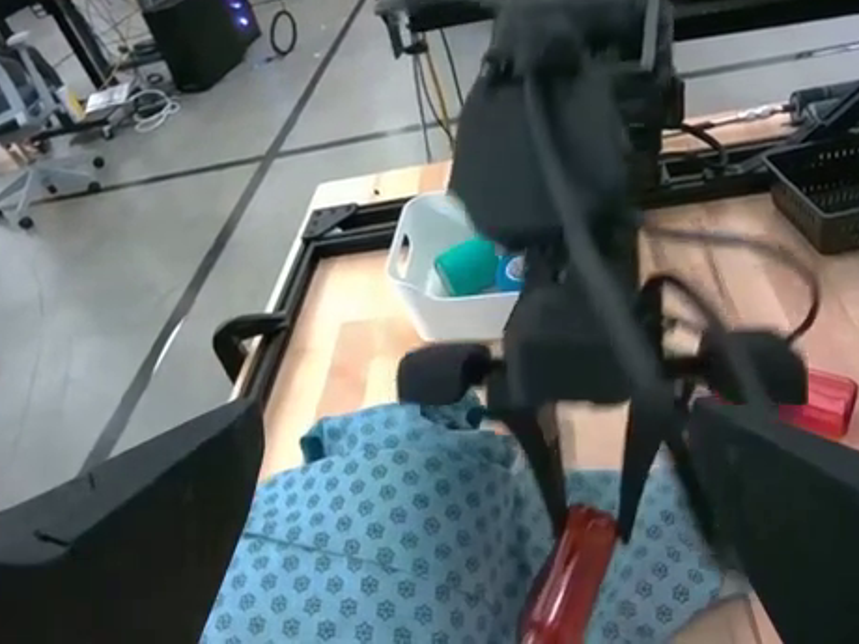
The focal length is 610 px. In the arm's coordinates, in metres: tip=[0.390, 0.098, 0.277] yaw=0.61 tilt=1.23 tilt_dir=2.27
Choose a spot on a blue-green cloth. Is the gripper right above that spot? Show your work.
Blue-green cloth: at (396, 542)
Where the gripper would land: below the picture
Error right in the picture: about -0.084 m
Error up in the picture: about 0.099 m
Picture right, in the arm's axes = (cos(yaw), sin(yaw)) = (cos(0.61), sin(0.61)) = (0.820, 0.573)
Picture up, in the arm's axes = (-sin(yaw), cos(yaw)) = (-0.573, 0.820)
Move = error right * picture right + error up * picture up = -0.084 * (0.820, 0.573) + 0.099 * (-0.573, 0.820) = (-0.126, 0.033) m
New position = tip + move = (0.390, 0.098) + (-0.126, 0.033) = (0.264, 0.131) m
Distance to move = sqrt((-0.126)^2 + 0.033^2) = 0.130 m
Lined up (within 0.02 m)? 0.130 >= 0.02, so no
